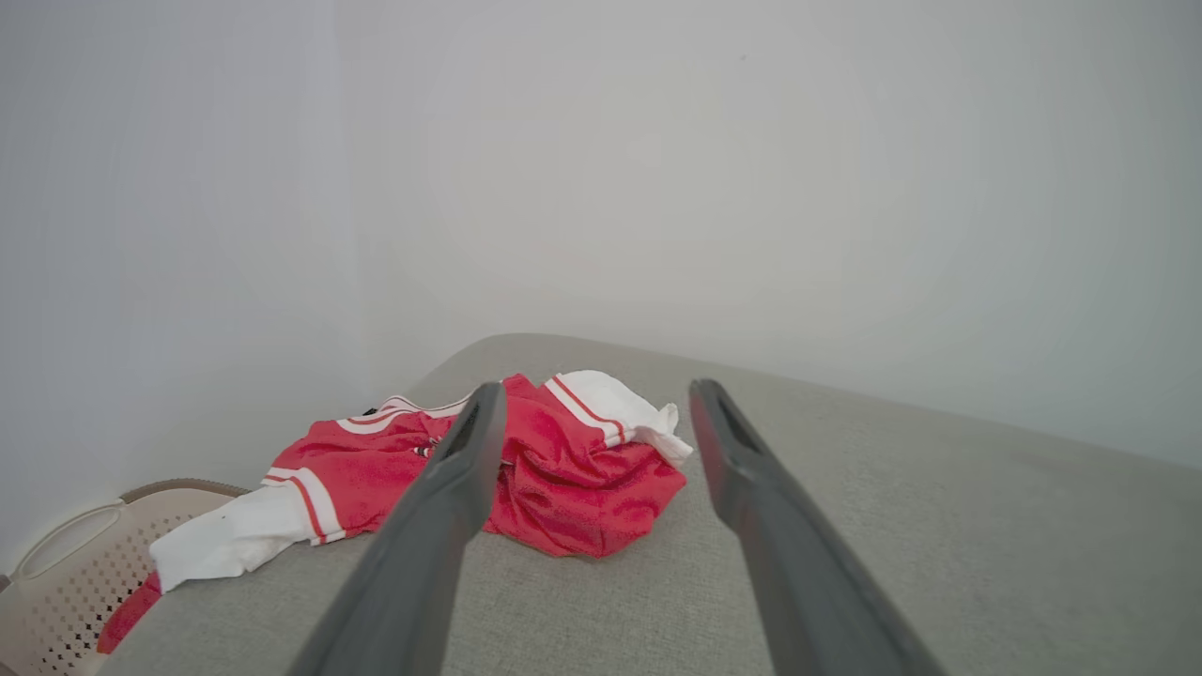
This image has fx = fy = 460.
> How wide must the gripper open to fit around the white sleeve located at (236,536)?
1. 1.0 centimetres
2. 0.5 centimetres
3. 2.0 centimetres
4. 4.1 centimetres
4
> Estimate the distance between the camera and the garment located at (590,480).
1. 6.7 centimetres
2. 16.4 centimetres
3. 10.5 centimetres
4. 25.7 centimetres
4
